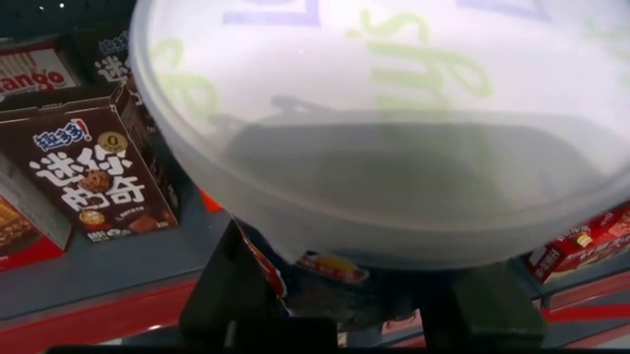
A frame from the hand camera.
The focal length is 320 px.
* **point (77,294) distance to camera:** 29.5 centimetres
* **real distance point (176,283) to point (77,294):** 9.0 centimetres
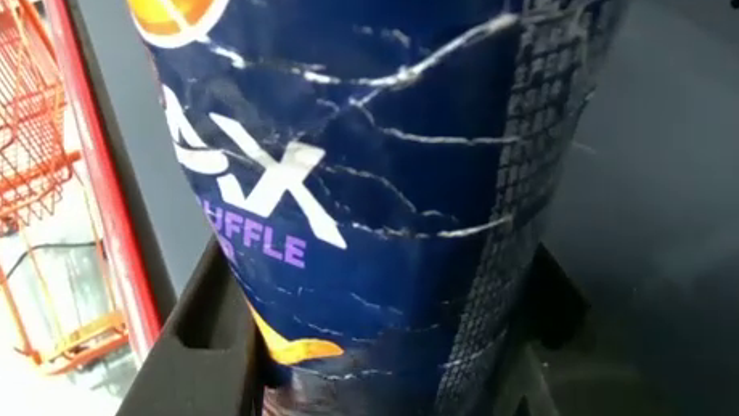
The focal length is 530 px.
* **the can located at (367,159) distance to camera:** 5.6 centimetres
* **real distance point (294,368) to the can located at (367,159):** 4.6 centimetres
